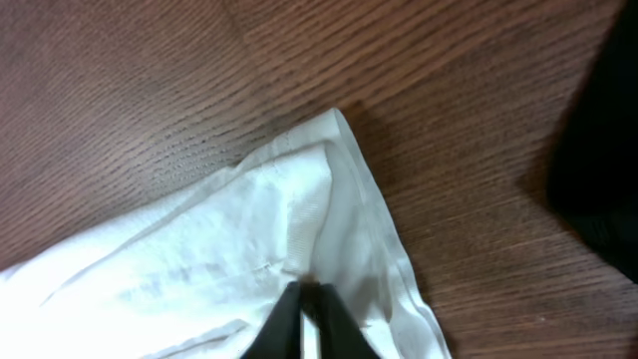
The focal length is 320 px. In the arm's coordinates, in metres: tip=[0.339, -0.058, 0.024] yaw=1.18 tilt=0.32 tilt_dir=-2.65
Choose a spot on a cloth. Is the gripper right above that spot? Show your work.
Cloth: at (158, 287)
Where the gripper would land: (332, 260)
Gap right in the picture: about -0.083 m
Gap up in the picture: about -0.028 m
Picture right, in the arm's axes = (cos(yaw), sin(yaw)) = (cos(1.18), sin(1.18)) = (0.381, 0.925)
Picture up, in the arm's axes = (-sin(yaw), cos(yaw)) = (-0.925, 0.381)
Move = gap right * picture right + gap up * picture up = -0.083 * (0.381, 0.925) + (-0.028) * (-0.925, 0.381) = (-0.006, -0.087) m
Target = tip + move = (0.339, -0.058) + (-0.006, -0.087) = (0.333, -0.145) m
Distance to move = sqrt((-0.006)^2 + (-0.087)^2) = 0.087 m
Lined up (within 0.02 m)? 0.087 >= 0.02, so no
